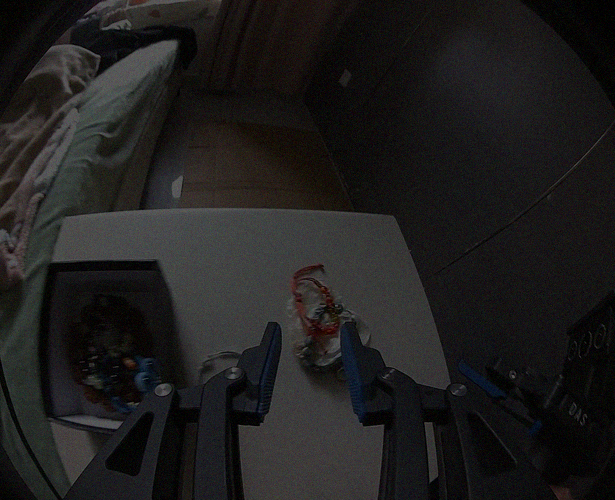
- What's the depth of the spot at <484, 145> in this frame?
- roughly 422mm
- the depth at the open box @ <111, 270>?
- roughly 123mm
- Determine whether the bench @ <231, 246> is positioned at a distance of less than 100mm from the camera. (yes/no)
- no
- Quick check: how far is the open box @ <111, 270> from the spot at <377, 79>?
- roughly 1063mm
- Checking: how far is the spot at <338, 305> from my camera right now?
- roughly 228mm
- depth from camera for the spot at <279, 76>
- roughly 1090mm
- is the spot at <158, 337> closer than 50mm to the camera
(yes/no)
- no
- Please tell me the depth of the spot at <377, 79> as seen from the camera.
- roughly 719mm
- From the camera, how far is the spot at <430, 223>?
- roughly 632mm
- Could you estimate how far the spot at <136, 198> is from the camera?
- roughly 497mm
